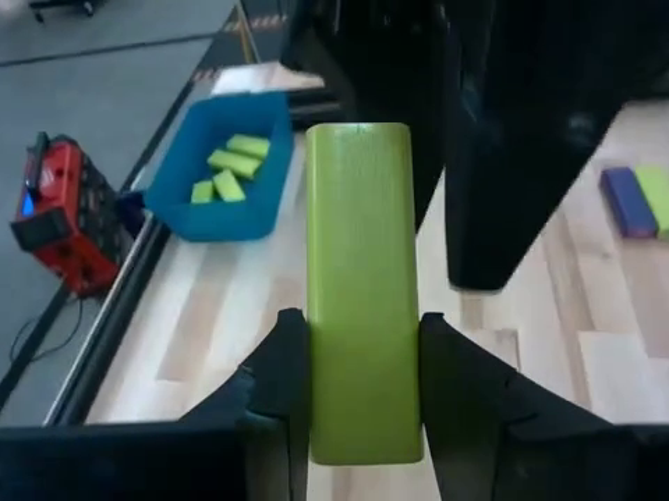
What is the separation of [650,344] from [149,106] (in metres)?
2.606

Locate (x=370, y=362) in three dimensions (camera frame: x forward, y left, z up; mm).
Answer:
(95, -7, -24)

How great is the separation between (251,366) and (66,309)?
6.031 feet

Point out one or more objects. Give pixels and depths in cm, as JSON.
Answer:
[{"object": "yellow-green block", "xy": [361, 285], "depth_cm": 10.0}]

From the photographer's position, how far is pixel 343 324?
9.7 cm

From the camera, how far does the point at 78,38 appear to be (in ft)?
10.967

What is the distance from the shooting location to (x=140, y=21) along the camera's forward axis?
326.4 centimetres

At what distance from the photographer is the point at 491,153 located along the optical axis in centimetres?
8.2

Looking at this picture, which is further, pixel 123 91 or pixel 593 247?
pixel 123 91

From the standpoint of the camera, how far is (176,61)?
2.731 metres

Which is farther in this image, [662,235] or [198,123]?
[198,123]

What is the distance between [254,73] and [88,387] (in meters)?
0.519

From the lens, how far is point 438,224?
17.51 inches

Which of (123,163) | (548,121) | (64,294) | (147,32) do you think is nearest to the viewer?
(548,121)

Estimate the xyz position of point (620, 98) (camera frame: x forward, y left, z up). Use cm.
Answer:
(8.3, -5.2, 2.8)

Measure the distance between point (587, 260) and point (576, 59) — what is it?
355 millimetres

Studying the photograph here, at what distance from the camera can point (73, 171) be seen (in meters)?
1.551

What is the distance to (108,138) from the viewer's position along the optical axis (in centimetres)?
233.4
